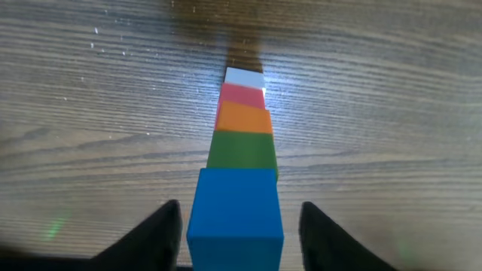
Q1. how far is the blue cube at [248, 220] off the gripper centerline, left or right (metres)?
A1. 0.003 metres right

